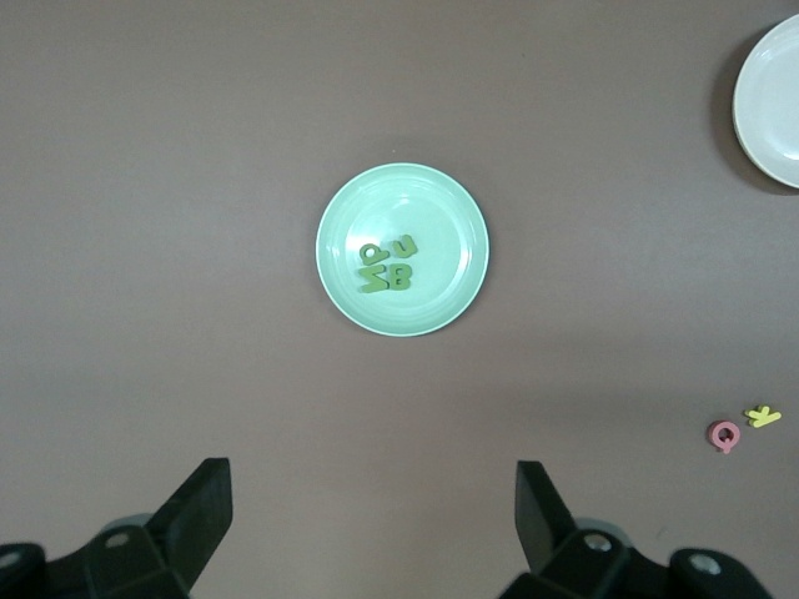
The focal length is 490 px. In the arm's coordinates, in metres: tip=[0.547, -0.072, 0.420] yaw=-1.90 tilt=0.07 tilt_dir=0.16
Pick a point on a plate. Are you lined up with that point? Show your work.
Plate: pixel (403, 236)
Spot straight below the gripper: (407, 347)
Gap right in the picture ≈ -0.003 m
Gap up in the picture ≈ 0.134 m
Picture right, in the arm's axes = (cos(yaw), sin(yaw)) = (cos(-1.90), sin(-1.90)) = (-0.323, -0.946)
Picture up, in the arm's axes = (-sin(yaw), cos(yaw)) = (0.946, -0.323)
Move = gap right × picture right + gap up × picture up = -0.003 × (-0.323, -0.946) + 0.134 × (0.946, -0.323) = (0.128, -0.040) m
Target = tip + move = (0.547, -0.072) + (0.128, -0.040) = (0.675, -0.112) m
Distance to move = √(0.128² + (-0.040)²) = 0.134 m
Lined up (within 0.02 m)? 0.134 ≥ 0.02, so no
